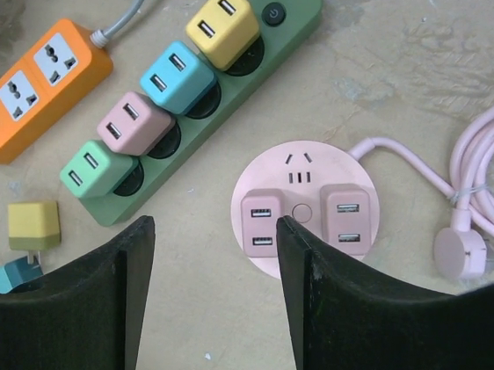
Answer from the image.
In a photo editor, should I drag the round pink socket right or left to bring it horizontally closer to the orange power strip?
Left
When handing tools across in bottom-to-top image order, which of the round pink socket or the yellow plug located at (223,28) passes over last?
The yellow plug
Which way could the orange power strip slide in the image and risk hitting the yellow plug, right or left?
Right
